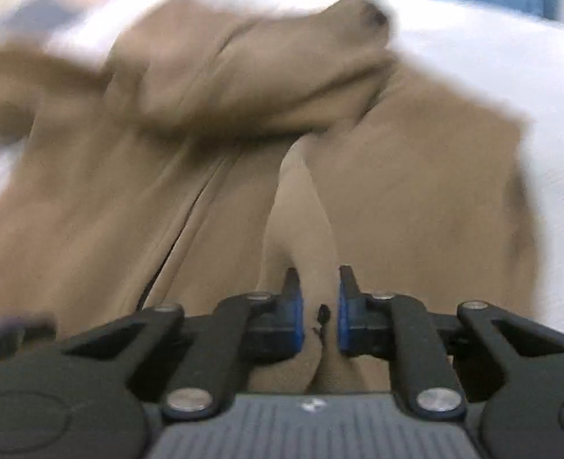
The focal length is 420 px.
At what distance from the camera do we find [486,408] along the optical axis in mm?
54

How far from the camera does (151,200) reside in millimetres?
416

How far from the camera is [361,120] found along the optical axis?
0.42 m

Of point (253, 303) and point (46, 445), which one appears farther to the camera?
point (253, 303)

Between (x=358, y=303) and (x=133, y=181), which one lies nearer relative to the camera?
(x=358, y=303)

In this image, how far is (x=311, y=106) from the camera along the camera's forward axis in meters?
0.44

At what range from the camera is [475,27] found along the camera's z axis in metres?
0.60

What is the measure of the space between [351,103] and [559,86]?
318 mm

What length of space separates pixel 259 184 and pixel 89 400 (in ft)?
1.23

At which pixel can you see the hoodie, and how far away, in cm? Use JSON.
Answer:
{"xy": [194, 176], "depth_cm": 44.1}

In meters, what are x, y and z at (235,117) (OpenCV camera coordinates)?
(-0.049, -0.116, 0.437)

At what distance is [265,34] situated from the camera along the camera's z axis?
48.0 cm

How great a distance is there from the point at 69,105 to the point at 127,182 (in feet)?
0.64

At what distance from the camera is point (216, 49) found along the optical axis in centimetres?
45.4

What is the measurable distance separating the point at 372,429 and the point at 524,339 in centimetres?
4.3

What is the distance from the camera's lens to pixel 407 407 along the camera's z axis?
58 millimetres

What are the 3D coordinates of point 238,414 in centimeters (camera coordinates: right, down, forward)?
(-0.7, 2.7, 5.8)

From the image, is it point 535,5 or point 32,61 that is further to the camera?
point 535,5
